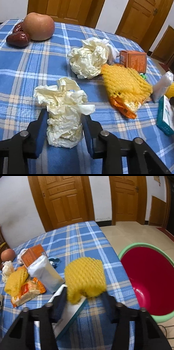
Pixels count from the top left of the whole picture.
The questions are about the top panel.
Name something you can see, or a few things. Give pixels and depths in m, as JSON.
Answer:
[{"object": "snack packet", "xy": [125, 82], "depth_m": 0.171}, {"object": "orange box", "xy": [133, 59], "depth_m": 0.215}, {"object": "crumpled cream paper wad", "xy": [64, 108], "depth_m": 0.102}, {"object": "apple", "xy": [38, 26], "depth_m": 0.196}, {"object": "white pouch", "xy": [162, 86], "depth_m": 0.204}]

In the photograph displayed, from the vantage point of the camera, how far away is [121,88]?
0.161 meters

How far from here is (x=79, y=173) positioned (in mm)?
99

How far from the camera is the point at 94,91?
0.613ft

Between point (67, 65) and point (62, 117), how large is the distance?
125 millimetres

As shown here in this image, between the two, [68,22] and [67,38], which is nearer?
[67,38]

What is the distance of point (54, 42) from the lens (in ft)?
0.795

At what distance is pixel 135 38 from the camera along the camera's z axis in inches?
81.51

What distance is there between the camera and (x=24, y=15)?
1.100 meters

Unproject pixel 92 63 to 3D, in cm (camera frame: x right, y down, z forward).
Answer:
(0.8, -3.6, 16.9)

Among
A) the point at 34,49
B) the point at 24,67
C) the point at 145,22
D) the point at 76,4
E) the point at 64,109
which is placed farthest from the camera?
the point at 145,22

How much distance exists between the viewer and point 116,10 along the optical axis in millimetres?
1360

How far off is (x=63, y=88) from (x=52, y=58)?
11.8 cm

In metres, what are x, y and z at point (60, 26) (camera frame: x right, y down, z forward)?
(-0.078, -0.192, 0.321)

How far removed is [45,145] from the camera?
10.8 centimetres

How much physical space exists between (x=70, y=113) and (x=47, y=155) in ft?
0.185

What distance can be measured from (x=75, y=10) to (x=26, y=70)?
1691 mm

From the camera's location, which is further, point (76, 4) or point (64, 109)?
point (76, 4)
